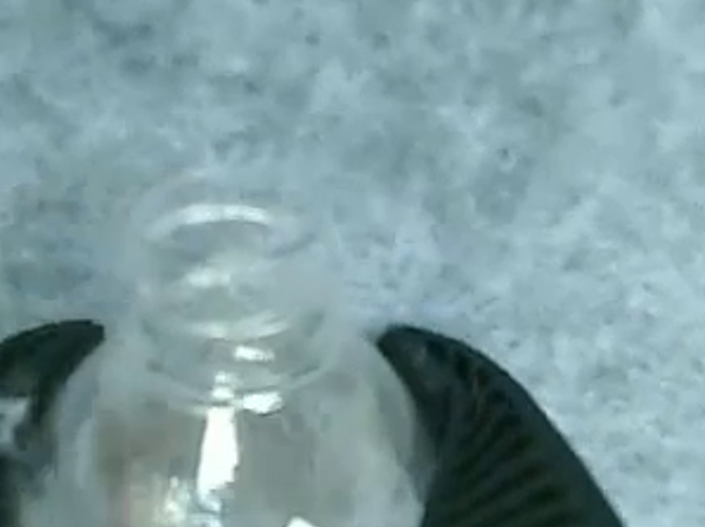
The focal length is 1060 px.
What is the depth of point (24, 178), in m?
0.112
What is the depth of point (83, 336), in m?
0.114
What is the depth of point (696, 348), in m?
0.112
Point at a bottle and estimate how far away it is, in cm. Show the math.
Location: (225, 502)
Edge pixels: (48, 445), (427, 445)
Size in the image = 427 - 48 = 379 px
Real size ≈ 3.7 cm
Distance = focal length * real size / size in the image = 1060 * 3.7 / 379 = 10.3 cm
